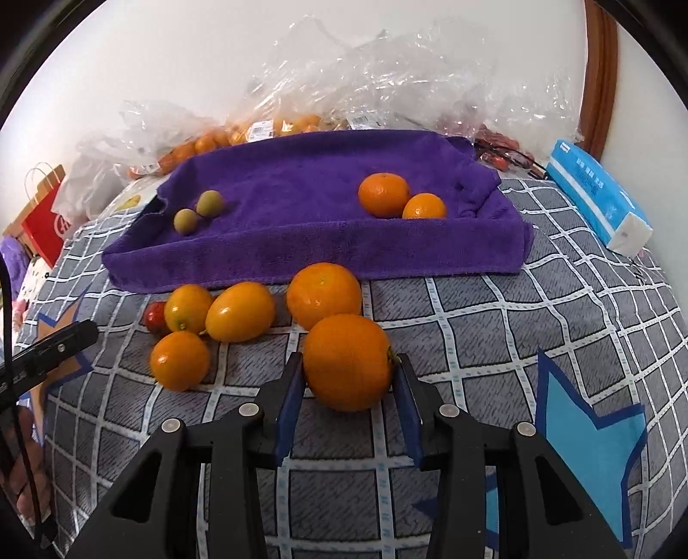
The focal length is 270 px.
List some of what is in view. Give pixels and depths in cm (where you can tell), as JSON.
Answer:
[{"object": "blue tissue pack", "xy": [597, 202]}, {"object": "purple towel", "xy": [309, 189], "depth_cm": 24.0}, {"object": "small red fruit", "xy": [155, 314], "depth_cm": 13.7}]

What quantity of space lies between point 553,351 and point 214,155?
1.300ft

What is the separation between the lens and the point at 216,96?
0.362m

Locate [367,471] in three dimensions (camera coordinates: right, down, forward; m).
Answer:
(0.008, 0.075, 0.094)

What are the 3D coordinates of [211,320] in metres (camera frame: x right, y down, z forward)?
(-0.074, 0.015, 0.129)

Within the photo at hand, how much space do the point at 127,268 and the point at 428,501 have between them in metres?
0.241

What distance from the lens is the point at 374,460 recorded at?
9.8 centimetres

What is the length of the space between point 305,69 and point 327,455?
470 mm

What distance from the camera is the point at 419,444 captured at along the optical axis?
67 mm

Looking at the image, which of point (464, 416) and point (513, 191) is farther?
point (513, 191)

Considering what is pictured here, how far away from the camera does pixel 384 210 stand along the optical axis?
7.65 inches

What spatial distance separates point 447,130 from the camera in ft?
0.979

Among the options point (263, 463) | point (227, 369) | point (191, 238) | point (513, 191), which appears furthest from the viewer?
point (513, 191)

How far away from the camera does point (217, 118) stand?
394 mm

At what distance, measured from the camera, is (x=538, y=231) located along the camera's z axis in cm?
18.4

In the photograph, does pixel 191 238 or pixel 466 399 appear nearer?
pixel 466 399

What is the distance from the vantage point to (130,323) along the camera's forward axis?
150mm
